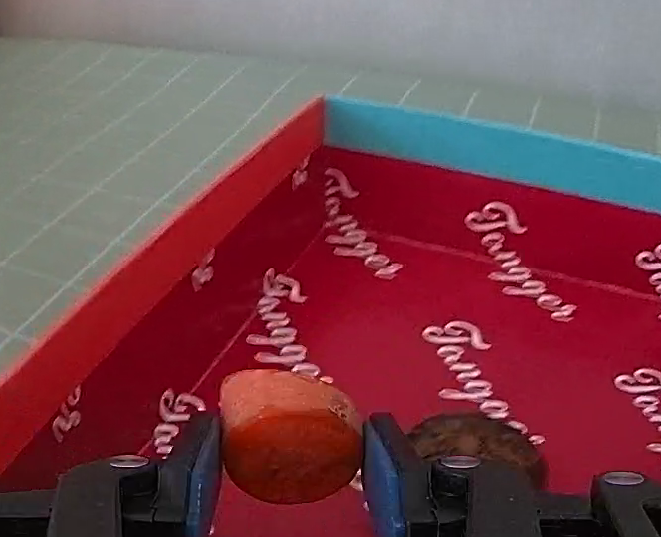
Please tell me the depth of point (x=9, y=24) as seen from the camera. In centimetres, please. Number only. 59.2
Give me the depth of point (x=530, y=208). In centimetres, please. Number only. 27.1
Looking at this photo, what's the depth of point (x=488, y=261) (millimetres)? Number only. 286
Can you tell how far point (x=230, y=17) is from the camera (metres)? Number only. 0.517
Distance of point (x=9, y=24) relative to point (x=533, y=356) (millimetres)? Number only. 554
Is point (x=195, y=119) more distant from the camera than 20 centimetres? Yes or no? yes
